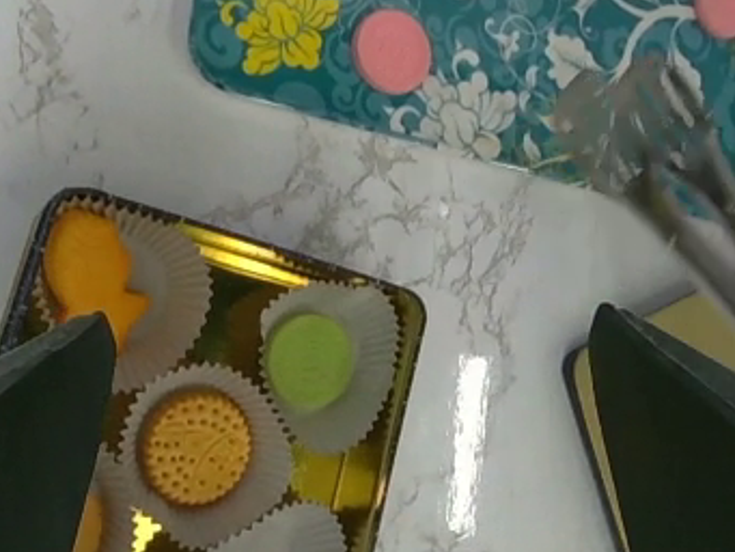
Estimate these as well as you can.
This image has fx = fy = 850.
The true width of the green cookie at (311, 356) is 4 cm.
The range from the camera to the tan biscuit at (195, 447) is 37 cm.
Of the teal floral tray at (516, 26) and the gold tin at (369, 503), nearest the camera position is the gold tin.
